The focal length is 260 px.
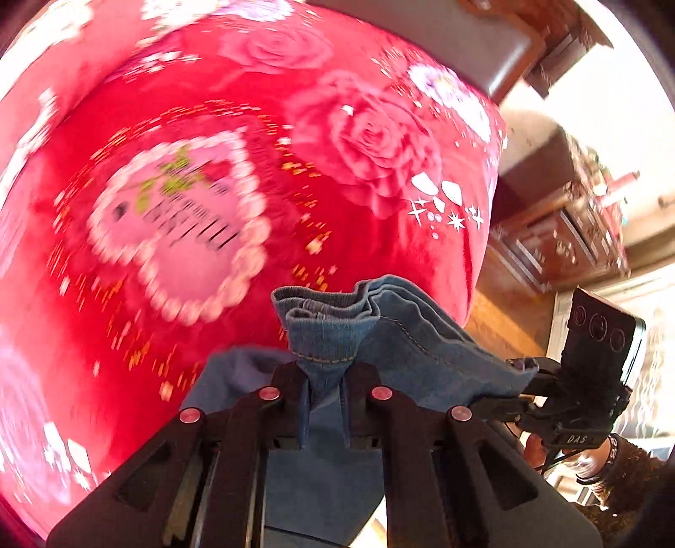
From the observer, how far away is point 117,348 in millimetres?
188

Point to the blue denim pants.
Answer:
(380, 333)

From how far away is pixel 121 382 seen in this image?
182 mm

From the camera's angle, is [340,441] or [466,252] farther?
[466,252]

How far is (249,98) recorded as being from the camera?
29.4 centimetres

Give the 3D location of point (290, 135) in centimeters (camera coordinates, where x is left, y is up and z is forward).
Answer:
(4.7, 18.0, 29.4)

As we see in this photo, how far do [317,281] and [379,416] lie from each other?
0.610 feet

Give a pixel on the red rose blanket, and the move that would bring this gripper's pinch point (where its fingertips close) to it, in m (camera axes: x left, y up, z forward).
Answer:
(211,127), offset (0.147, 0.226, 0.138)

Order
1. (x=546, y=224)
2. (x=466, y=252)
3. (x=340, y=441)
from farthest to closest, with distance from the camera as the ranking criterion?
(x=546, y=224)
(x=466, y=252)
(x=340, y=441)

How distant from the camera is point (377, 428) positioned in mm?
70

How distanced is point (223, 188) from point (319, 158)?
121 millimetres

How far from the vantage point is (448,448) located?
0.057m

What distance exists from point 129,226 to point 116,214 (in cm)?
2.9

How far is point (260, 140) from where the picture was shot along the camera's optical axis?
0.282m

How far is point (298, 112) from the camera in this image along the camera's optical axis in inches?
12.00

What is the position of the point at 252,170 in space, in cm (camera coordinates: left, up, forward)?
(8.5, 12.1, 27.0)

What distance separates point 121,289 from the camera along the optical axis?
20.2 centimetres

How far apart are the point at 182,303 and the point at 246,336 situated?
6.9 centimetres

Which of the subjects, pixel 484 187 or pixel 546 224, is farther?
pixel 546 224
